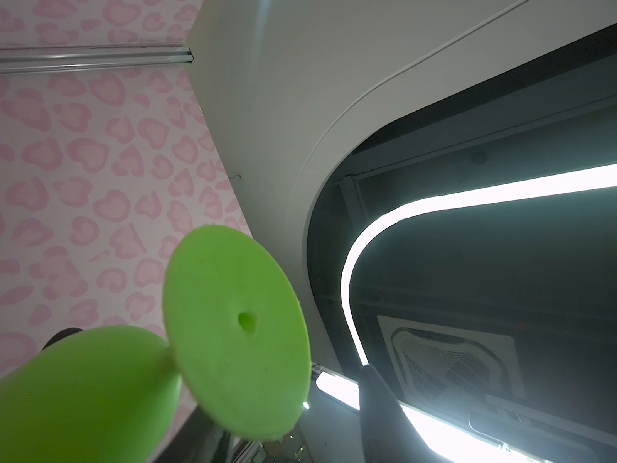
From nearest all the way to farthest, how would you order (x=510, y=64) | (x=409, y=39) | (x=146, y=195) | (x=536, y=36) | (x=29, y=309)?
(x=29, y=309), (x=146, y=195), (x=536, y=36), (x=510, y=64), (x=409, y=39)

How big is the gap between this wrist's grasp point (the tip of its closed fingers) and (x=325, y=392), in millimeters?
849

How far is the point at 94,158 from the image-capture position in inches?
22.24

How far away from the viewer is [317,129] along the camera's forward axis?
1817mm

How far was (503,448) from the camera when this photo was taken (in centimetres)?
51.9

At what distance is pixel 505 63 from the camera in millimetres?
1131

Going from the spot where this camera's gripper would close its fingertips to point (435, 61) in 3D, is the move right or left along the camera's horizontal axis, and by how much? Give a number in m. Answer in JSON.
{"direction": "right", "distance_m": 0.601}

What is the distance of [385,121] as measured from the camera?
1527 mm

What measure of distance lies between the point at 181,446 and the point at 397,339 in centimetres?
254.1

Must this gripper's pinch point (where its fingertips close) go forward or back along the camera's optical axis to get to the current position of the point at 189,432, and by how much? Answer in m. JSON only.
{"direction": "back", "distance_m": 0.030}

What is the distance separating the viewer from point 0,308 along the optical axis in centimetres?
45.5

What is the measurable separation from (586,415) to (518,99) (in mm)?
1768

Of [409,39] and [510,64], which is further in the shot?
[409,39]

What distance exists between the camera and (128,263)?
1.981 feet

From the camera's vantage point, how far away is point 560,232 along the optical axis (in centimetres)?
150.2

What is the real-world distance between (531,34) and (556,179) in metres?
0.546

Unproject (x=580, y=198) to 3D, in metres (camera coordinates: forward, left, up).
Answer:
(1.430, -1.423, 0.160)

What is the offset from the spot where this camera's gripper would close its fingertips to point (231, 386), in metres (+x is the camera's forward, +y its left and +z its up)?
(-0.026, 0.015, 0.012)

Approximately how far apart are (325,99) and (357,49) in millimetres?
327

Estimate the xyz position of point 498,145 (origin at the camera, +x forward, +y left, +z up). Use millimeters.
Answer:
(1710, -1208, 511)

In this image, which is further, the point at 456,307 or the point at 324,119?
the point at 456,307

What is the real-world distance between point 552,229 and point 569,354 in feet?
2.256

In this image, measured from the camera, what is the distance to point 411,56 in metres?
1.294

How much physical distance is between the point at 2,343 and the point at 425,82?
5.557ft

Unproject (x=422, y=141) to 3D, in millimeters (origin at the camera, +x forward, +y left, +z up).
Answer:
(1859, -797, 588)

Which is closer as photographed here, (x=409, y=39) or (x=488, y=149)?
(x=409, y=39)

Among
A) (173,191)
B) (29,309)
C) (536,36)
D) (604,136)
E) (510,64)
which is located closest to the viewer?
(29,309)
